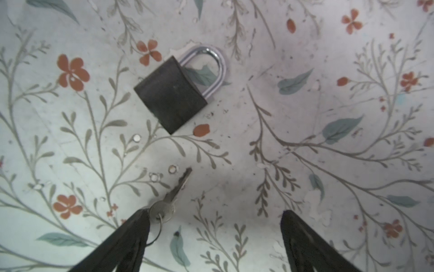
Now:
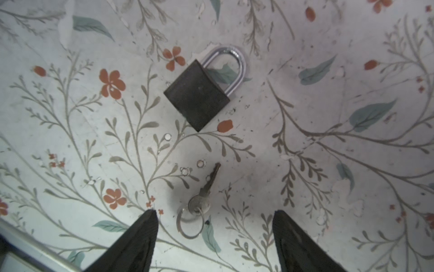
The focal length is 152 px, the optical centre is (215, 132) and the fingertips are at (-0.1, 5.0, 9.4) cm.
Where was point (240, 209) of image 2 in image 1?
[213, 219]
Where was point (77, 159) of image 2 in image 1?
[20, 158]
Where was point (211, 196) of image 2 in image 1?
[178, 203]
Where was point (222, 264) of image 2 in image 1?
out of view
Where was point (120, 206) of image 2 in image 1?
[74, 216]
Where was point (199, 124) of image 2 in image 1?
[172, 126]
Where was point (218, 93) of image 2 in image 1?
[195, 94]
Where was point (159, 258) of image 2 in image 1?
out of view
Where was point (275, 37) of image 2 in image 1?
[257, 43]
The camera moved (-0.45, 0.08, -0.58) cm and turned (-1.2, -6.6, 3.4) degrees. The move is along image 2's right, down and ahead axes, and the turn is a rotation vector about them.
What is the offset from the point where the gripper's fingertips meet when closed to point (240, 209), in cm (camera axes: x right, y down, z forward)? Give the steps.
In image 1: (213, 219)
Lens distortion: small
Without the rotation = (213, 219) rotated by (1.2, 6.6, -3.4) degrees = (236, 215)
Disparity in y = 215 - 209 = 6 px, too small to triangulate
Depth ≈ 11.1 cm
Right of the camera ≈ 1.9 cm
Down from the camera ≈ 5.3 cm
From the fingertips = (right, down, depth) - fingertips = (1.9, 5.3, 11.1) - (-0.1, 5.0, 9.4) = (2.0, 0.3, 1.7) cm
Between the fingers? maybe
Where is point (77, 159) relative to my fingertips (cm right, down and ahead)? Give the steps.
In image 1: (20, 158)
Lens distortion: small
Without the rotation = (20, 158) rotated by (1.2, 6.6, -3.4) degrees = (63, 161)
Disparity in x = 63 - 77 = -14 px
Pixels from centre = 63 - 215 = -152 px
Depth = (focal length · move right - pixels from centre · move ahead) / disparity = (152 · (-0.45) - (-152) · (-0.58)) / (-14) = (-68.4 - 88.16) / (-14) = -156.56 / (-14) = 11.2 cm
Right of the camera ≈ -10.2 cm
Down from the camera ≈ 1.8 cm
From the fingertips = (right, down, depth) - fingertips = (-10.2, 1.8, 11.2) - (-0.1, 5.0, 9.4) = (-10.1, -3.2, 1.8) cm
Between the fingers? no
